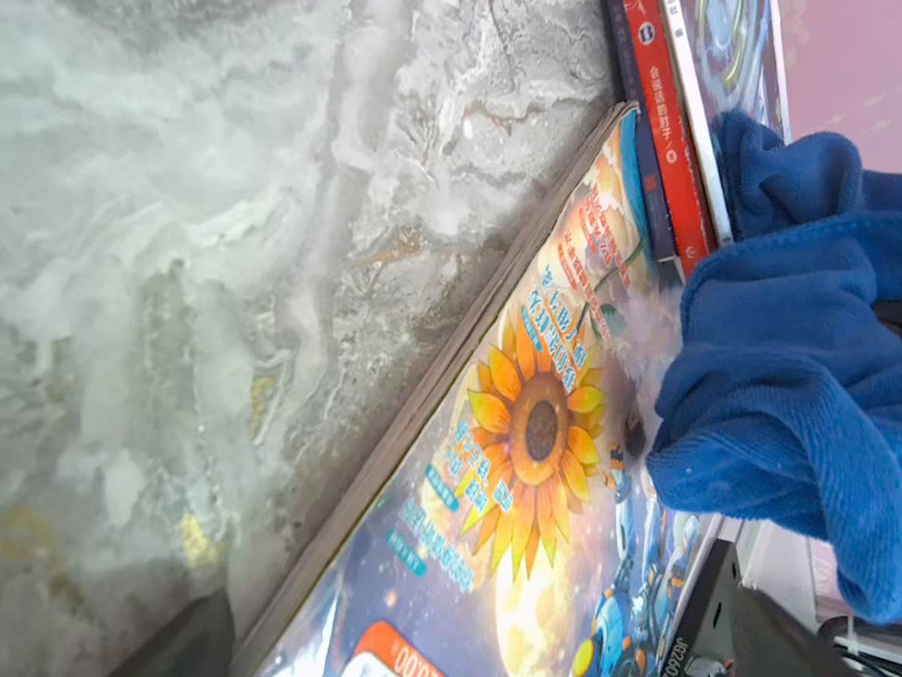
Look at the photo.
lateral/vertical alignment correction for the cloth at 822,431
Answer:
right: 9.3 centimeters / up: 0.0 centimeters
lateral/vertical alignment correction for the book at 454,648
Answer:
left: 0.8 centimeters / down: 4.7 centimeters
Is the book at 454,648 still farther away than 5.2 centimeters along the line the tool tip is pointing?
Answer:
no
Would the hand remain short of the cloth at 822,431 following a 3.2 centimeters forward move along its axis?
Answer:
yes
